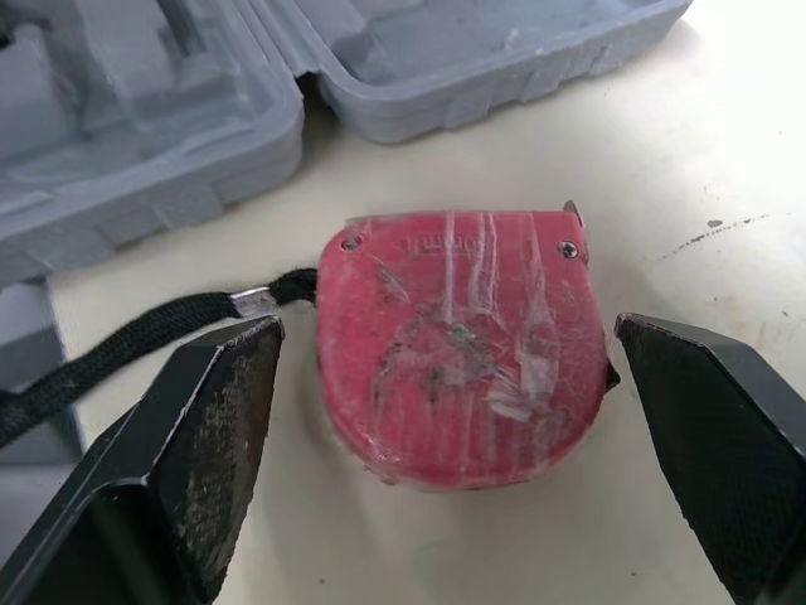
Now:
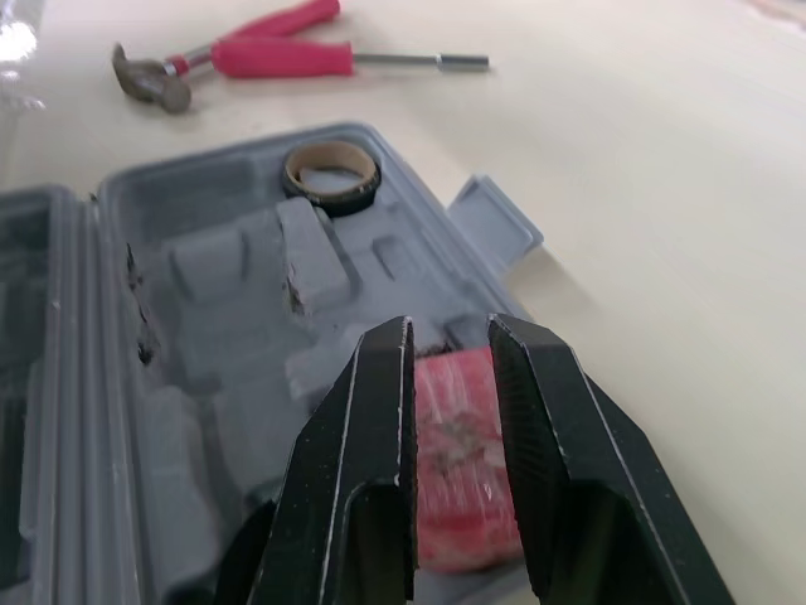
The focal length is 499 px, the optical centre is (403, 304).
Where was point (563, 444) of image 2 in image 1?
on the gripper
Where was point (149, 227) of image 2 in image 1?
out of view
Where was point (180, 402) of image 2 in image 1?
out of view
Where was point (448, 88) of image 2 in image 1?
out of view
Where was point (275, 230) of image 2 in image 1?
out of view
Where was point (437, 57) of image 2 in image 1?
out of view
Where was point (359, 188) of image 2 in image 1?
out of view
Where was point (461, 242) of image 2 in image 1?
out of view
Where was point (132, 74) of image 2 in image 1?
out of view
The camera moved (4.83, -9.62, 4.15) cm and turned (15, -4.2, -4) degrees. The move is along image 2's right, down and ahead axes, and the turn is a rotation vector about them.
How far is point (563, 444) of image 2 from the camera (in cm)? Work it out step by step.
In image 1: it moves with the camera, so can't triangulate
Depth by eye ≈ 6.1 cm
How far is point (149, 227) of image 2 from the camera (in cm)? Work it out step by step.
In image 1: out of view, so can't triangulate
Depth by eye ≈ 19.8 cm
